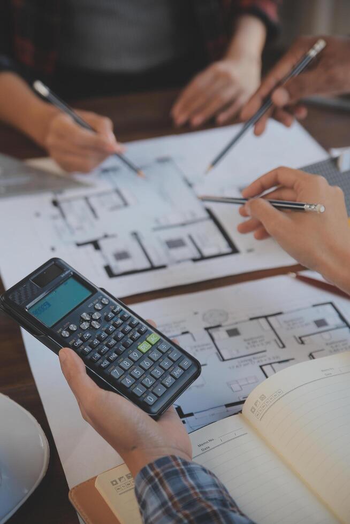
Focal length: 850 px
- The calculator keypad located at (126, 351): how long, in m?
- 0.099 m
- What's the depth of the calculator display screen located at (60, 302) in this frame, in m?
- 0.687 m
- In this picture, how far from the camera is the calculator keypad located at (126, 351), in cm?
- 67.2 cm
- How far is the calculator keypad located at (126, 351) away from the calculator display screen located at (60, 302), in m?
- 0.068 m
